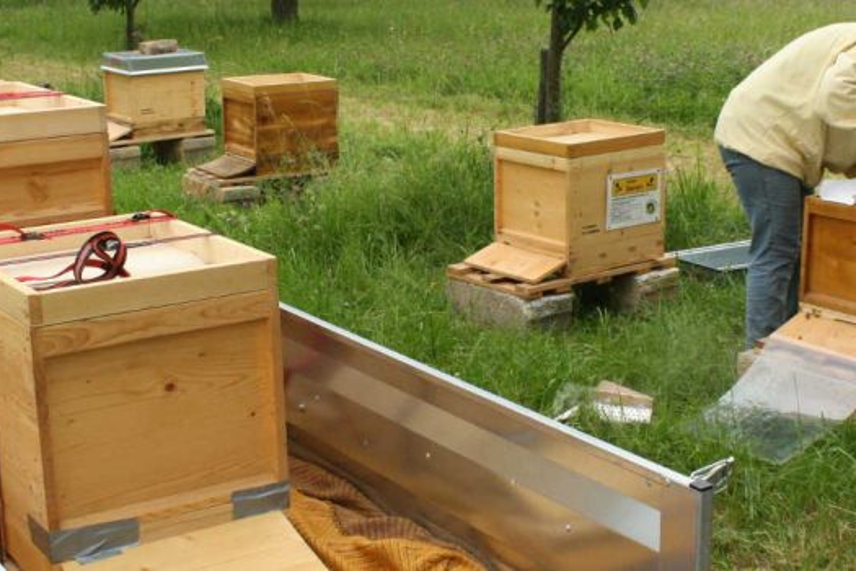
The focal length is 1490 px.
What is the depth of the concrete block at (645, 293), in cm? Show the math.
Edges: (609, 299), (679, 283)
Real size ≈ 34.2 cm
Apparent size = √((679 - 609)² + (299 - 283)²) = 72 px
Distance = focal length · real size / apparent size = 1490 · 34.2 / 72 = 707.8 cm
